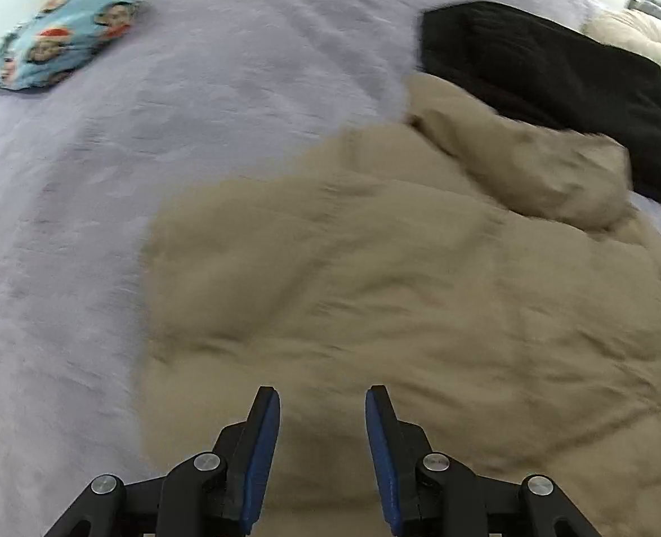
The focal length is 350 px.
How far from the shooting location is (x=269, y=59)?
1.127ft

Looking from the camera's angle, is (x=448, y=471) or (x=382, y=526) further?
(x=382, y=526)

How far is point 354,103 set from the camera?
0.309 metres

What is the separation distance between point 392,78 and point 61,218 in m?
0.350

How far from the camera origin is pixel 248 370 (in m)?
0.140

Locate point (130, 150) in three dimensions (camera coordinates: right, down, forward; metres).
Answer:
(-0.166, -0.105, 0.247)

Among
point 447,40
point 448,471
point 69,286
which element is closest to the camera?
point 448,471

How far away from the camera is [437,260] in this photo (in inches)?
6.55

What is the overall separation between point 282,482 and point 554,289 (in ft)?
0.555

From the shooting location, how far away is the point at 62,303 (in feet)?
0.567

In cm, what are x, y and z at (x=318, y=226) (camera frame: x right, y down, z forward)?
(-0.6, -2.1, 17.2)

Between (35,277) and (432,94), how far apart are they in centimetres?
31.7

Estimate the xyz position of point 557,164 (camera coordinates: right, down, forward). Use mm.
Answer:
(175, -85, 219)

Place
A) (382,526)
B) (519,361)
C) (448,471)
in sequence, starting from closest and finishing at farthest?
1. (448,471)
2. (382,526)
3. (519,361)

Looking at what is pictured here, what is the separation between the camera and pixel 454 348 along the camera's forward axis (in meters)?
0.146

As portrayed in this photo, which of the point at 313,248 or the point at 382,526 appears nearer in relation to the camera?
the point at 382,526

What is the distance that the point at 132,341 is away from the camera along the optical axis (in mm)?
168

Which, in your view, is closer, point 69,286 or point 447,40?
point 69,286

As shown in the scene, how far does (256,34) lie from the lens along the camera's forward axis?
380mm

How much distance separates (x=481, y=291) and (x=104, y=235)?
236 millimetres

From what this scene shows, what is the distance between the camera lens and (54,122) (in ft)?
0.885

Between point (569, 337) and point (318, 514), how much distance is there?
15.0 centimetres

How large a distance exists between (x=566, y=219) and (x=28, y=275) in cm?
39.8
